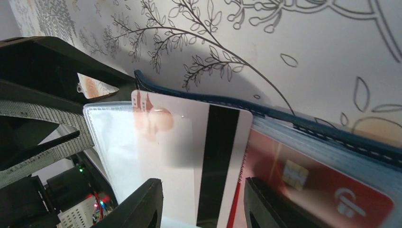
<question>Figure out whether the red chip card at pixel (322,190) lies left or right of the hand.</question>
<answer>right</answer>
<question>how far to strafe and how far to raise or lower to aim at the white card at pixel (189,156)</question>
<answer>0.8 centimetres left, then 0.8 centimetres up</answer>
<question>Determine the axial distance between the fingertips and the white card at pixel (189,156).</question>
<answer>1.3 centimetres</answer>
